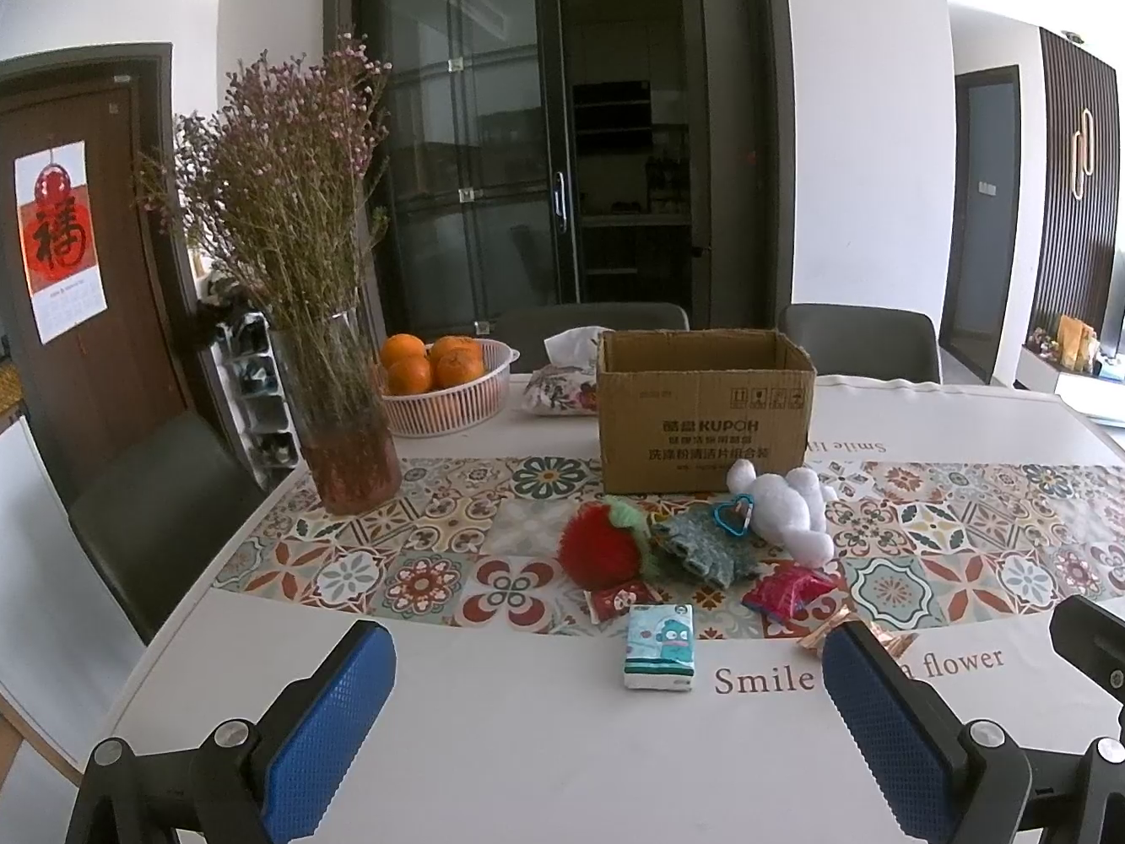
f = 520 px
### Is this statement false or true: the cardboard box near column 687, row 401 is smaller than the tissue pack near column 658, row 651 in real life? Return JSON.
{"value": "false"}

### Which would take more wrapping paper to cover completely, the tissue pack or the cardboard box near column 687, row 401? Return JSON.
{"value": "the cardboard box"}

